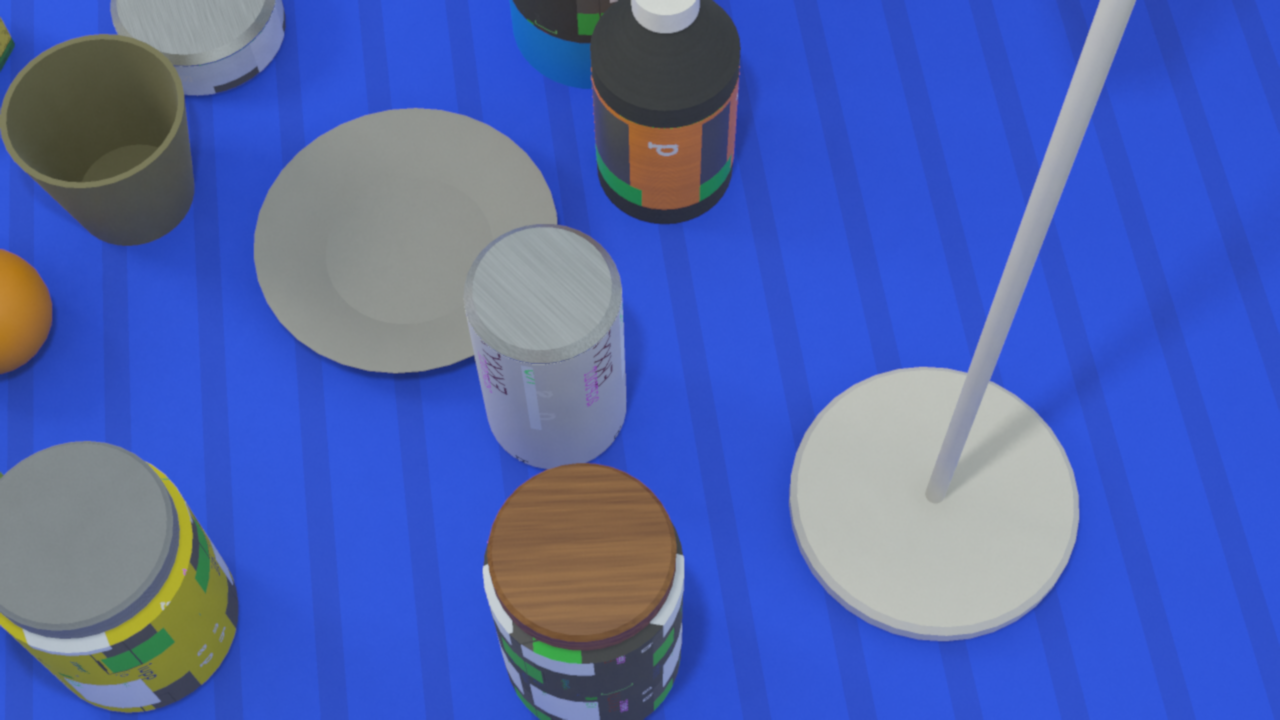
Input: Guess how far the cup seen at column 104, row 134 is from the lens. Measure in inches. Reply in plain English.
Output: Estimated at 35.9 in.
Input: How far away does the jar seen at column 586, row 594 sit from the point where this was shot (inches)? Reply in plain English.
Output: 26.7 in from the camera.
Input: how far the point at column 920, row 553 from the jar seen at column 586, row 594
Measure in inches. Reply in plain English.
Output: The distance is about 7.8 in.
